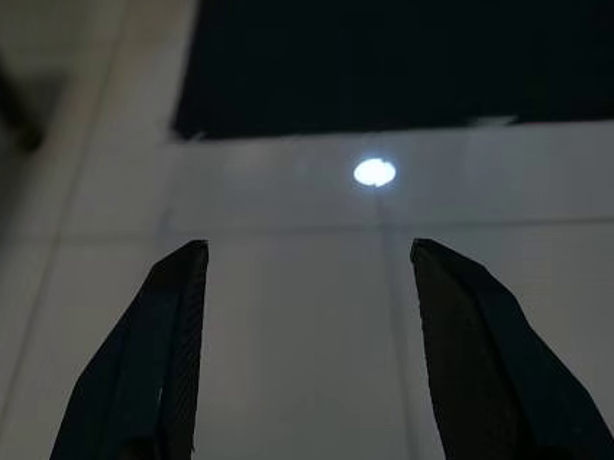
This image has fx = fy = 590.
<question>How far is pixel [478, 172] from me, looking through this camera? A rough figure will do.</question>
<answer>98 cm</answer>
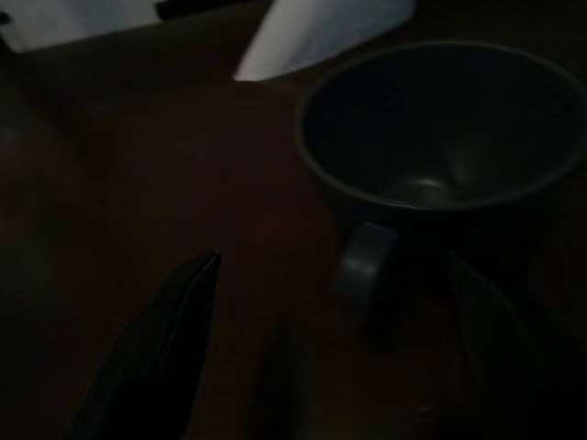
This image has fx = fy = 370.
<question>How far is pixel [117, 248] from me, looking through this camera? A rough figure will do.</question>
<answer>20 cm</answer>
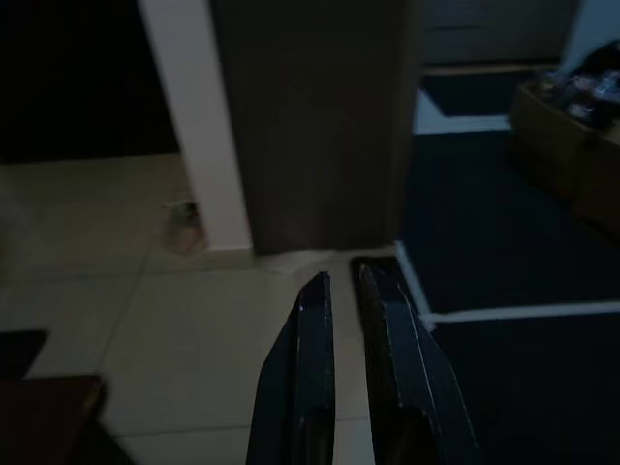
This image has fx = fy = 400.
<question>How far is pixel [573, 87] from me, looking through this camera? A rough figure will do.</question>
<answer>143 cm</answer>
